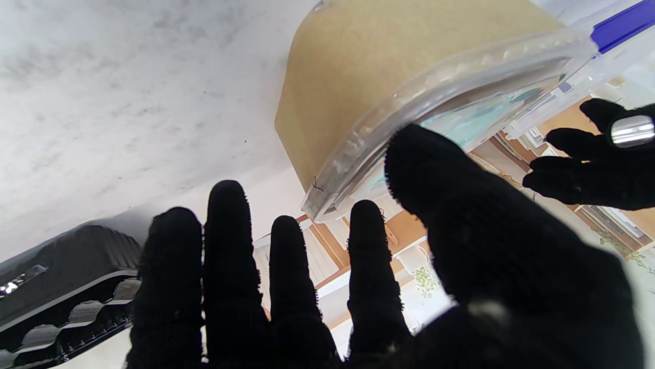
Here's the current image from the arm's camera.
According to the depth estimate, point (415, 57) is 0.09 metres from the camera.
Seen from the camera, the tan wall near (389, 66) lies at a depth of 0.09 metres.
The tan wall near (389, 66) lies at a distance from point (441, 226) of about 0.06 metres.
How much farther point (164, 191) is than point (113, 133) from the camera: 0.06 metres.
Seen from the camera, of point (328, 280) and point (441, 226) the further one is point (328, 280).
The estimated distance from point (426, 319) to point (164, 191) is 0.42 metres.
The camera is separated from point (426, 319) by 0.43 metres.
